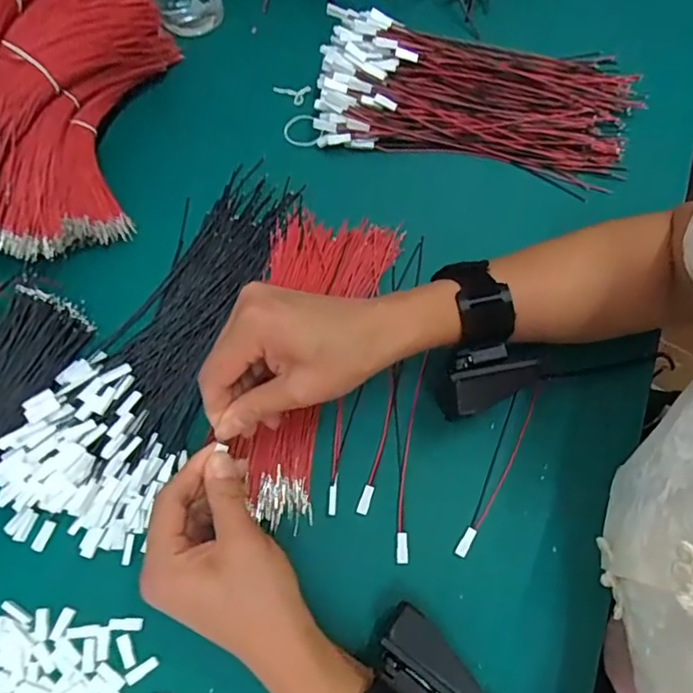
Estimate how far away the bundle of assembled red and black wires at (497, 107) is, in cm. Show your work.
Opposite edges: (322, 52), (642, 105)
Physical span ≈ 28.2 cm
Span in the image = √((642 - 322)² + (105 - 52)²) = 324 px
Focal length ≈ 560 px
Depth = focal length × physical span / span in the image = 560 × 28.2 / 324 = 48.7 cm
